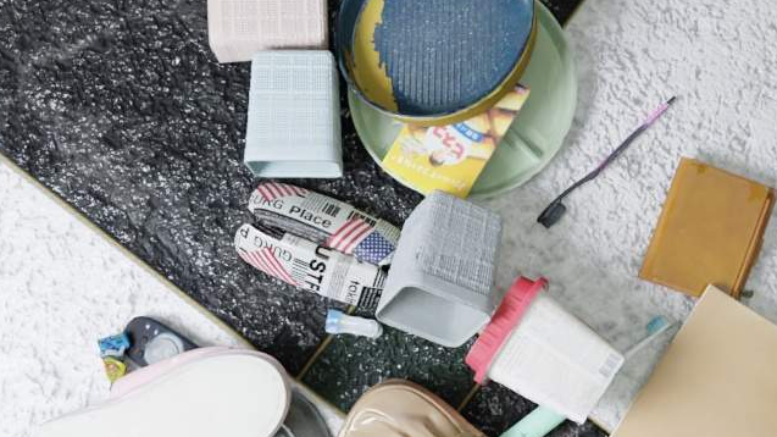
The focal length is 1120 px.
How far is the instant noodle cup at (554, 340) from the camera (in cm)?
106.7
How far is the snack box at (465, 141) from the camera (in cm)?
109.4
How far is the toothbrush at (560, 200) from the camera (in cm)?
113.1
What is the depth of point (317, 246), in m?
1.079
